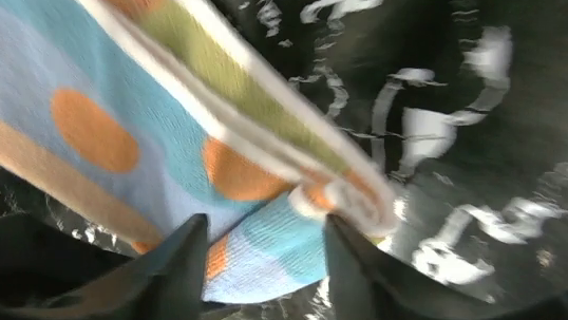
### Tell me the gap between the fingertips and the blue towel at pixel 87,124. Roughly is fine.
96 mm

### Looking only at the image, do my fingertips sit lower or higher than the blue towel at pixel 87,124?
lower

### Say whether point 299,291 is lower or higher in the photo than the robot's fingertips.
lower

